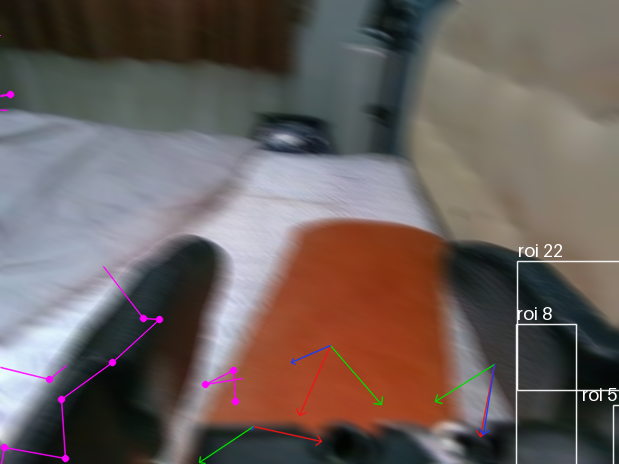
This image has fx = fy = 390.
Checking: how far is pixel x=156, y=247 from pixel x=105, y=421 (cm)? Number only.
67.6
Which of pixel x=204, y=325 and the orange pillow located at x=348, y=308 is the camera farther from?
orange pillow located at x=348, y=308
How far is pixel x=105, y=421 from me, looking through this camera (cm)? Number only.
6.2
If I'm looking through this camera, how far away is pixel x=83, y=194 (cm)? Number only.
81.6
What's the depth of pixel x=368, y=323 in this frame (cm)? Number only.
41.0
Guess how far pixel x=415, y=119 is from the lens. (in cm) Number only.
99.8
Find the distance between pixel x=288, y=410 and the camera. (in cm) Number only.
32.8
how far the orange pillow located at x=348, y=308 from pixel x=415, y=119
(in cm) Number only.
71.5
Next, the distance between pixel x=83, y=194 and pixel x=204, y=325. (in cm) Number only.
85.4
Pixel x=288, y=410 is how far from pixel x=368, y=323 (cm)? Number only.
12.7
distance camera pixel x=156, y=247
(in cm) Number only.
69.6
